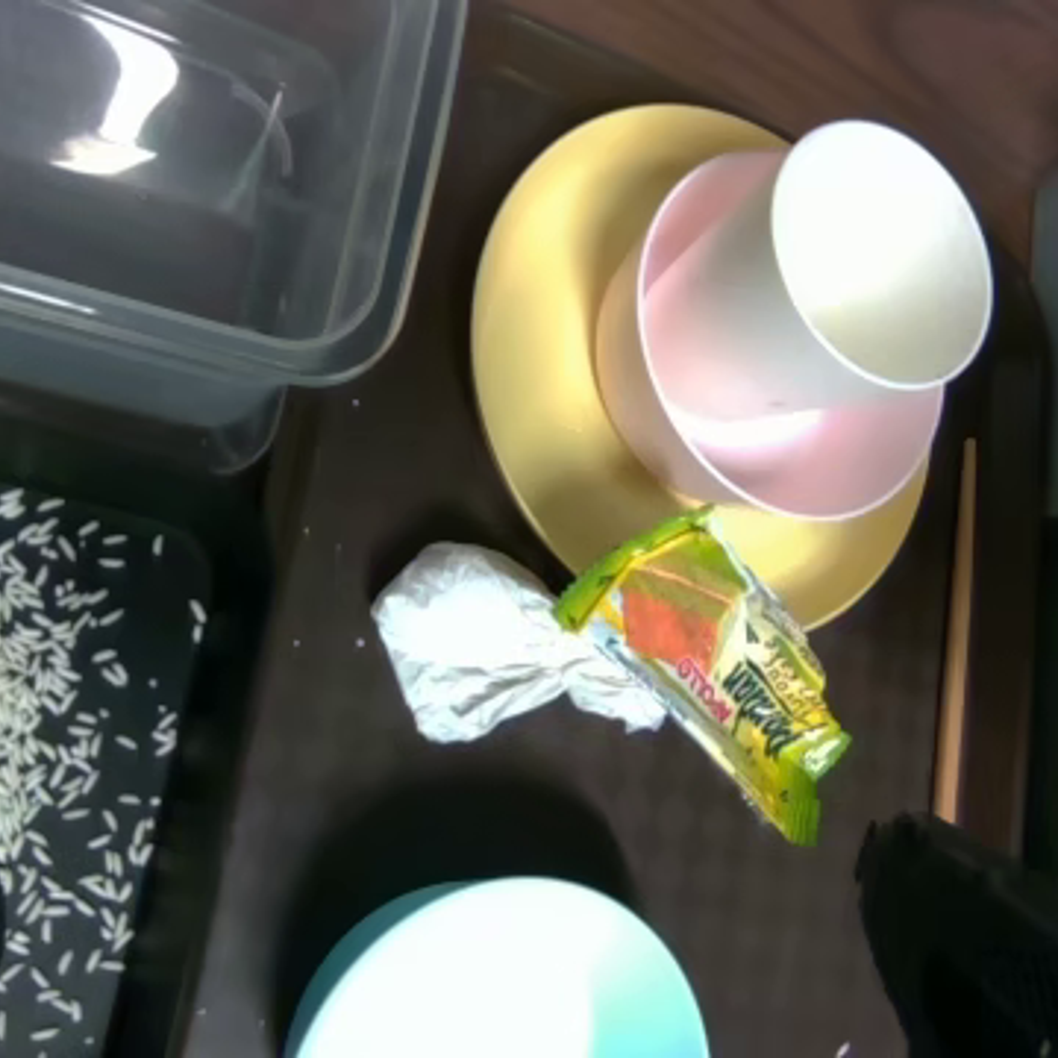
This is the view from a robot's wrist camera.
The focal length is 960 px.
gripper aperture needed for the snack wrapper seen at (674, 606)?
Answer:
Around 4.7cm, I'd say.
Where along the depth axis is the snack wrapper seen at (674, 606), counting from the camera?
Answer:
It's about 27.9cm away.
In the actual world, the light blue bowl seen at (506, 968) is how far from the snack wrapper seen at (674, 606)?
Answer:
About 11.5cm apart.
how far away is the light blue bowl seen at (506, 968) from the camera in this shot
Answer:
The depth is 27.4cm.
